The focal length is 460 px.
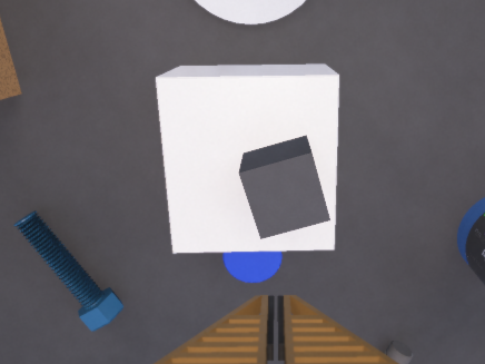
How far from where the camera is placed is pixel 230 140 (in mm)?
228

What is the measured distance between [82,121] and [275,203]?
0.154 metres

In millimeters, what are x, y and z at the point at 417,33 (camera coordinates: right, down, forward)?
(104, -88, 266)

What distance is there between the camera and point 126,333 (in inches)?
13.61

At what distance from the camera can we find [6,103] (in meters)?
0.295

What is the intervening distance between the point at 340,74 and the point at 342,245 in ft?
0.379

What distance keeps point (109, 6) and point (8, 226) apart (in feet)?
0.526

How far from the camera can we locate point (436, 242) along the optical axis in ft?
1.010

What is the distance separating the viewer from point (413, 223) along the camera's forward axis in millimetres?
304

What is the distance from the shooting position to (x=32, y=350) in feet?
1.164

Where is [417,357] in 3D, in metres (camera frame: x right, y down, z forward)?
(0.133, 0.133, 0.339)

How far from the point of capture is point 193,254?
32.2 centimetres

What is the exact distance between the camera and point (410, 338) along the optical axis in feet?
1.096

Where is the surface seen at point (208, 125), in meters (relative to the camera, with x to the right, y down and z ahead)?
(-0.016, -0.027, 0.226)

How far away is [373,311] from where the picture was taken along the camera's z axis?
32.8 centimetres

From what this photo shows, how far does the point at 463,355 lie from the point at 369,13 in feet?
0.850

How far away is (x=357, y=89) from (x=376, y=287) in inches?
5.56
